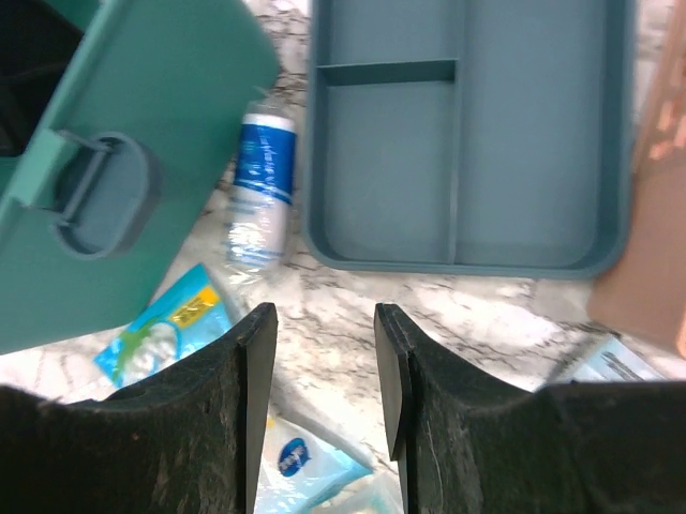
Prompt: How far is point (59, 186) from where the picture was taken?
a: 71 millimeters
b: 34 millimeters
c: 152 millimeters
Response: c

Prompt: What depth does the camera see the insert tray located at (461, 139) at?
a: 399 millimeters
b: 228 millimeters
Response: b

Prompt: If I drew a straight line from point (191, 150) to the insert tray located at (461, 139), how long would it be?
a: 220 millimeters
b: 143 millimeters
Response: b

Prompt: Check if point (366, 332) is closer to camera than point (43, 262).
a: No
b: Yes
Response: a

Prompt: So how far is point (526, 31) from point (43, 262)?
a: 471 millimeters
b: 257 millimeters
Response: b

Prompt: Compute the depth of point (191, 150) in camera coordinates.
a: 217 millimeters
b: 566 millimeters
c: 134 millimeters
d: 350 millimeters
Response: a

